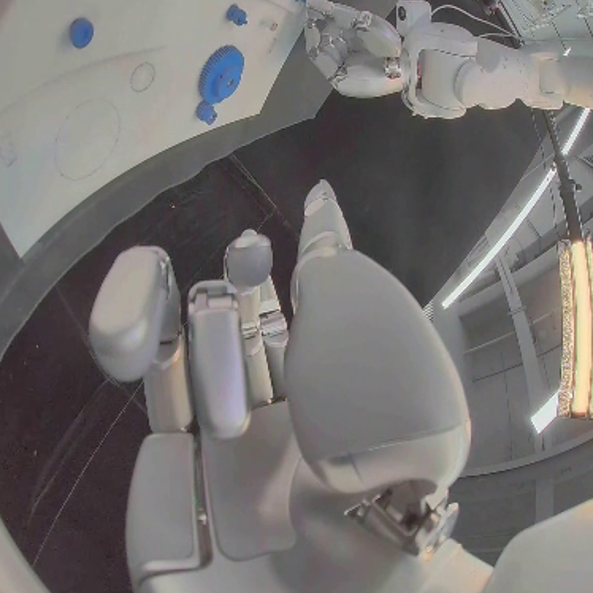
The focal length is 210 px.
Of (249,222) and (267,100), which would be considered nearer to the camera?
(267,100)

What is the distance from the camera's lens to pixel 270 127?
1.457ft

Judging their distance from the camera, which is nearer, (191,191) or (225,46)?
(225,46)

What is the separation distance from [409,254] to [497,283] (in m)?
2.130

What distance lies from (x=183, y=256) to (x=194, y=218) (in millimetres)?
127

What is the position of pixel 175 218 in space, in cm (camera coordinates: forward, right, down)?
(71.3, -46.2, -22.8)

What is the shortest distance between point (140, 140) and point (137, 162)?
25 mm

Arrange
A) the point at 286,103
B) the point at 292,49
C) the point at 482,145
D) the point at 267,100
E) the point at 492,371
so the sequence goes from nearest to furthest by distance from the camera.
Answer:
the point at 292,49 → the point at 267,100 → the point at 286,103 → the point at 482,145 → the point at 492,371

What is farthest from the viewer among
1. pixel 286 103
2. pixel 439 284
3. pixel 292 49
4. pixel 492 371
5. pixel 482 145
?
pixel 492 371

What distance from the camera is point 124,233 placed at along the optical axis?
599 mm

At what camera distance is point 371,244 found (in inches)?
41.92

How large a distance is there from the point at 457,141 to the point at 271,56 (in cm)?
105.7

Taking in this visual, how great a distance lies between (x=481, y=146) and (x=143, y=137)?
137.0cm

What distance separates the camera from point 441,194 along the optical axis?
897 millimetres

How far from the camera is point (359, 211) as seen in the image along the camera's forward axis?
99.6cm

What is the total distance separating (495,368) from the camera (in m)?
1.977

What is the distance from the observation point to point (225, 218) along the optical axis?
849mm

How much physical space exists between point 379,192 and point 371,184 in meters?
0.053

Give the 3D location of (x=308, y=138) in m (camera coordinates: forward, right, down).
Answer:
(0.854, 0.048, -0.568)

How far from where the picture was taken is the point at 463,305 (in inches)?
89.19

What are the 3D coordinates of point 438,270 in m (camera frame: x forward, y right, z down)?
(1.083, 0.836, -0.111)

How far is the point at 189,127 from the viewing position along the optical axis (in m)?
0.218

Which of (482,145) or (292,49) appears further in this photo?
(482,145)
